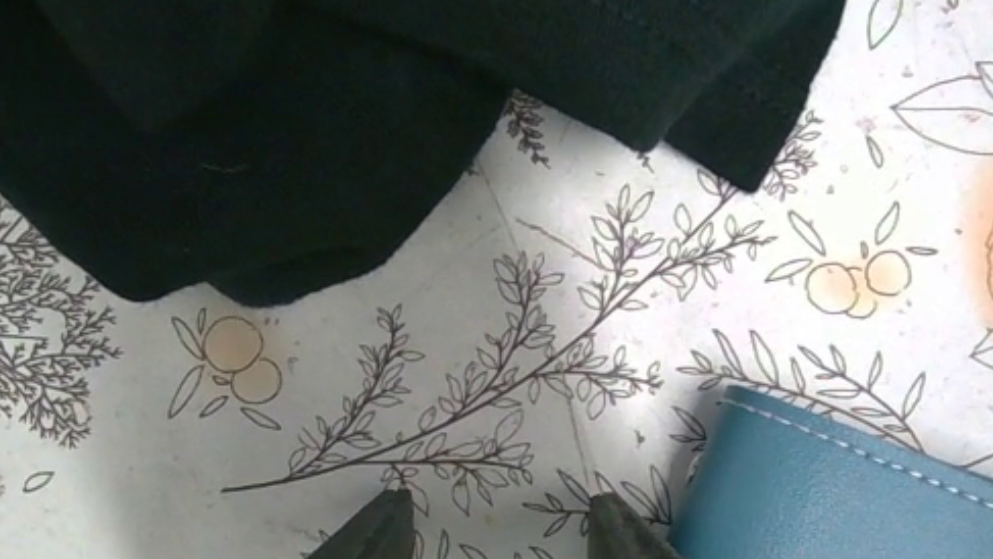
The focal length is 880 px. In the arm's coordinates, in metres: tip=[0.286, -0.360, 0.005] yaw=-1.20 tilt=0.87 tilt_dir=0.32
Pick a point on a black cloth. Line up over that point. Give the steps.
Black cloth: pixel (215, 76)
Spot straight below the gripper: (502, 508)
Error right in the image ≈ -0.031 m
Error up in the image ≈ 0.050 m
Image right, in the arm's axes = (cos(yaw), sin(yaw)) = (cos(-1.20), sin(-1.20)) = (0.362, -0.932)
Image up, in the arm's axes = (-sin(yaw), cos(yaw)) = (0.932, 0.362)
Move = error right · image right + error up · image up = -0.031 · (0.362, -0.932) + 0.050 · (0.932, 0.362) = (0.035, 0.047) m
New position = tip + move = (0.286, -0.360) + (0.035, 0.047) = (0.321, -0.313) m
Length of the move = √(0.035² + 0.047²) = 0.059 m
Lined up already (within 0.02 m)? 0.059 ≥ 0.02, so no
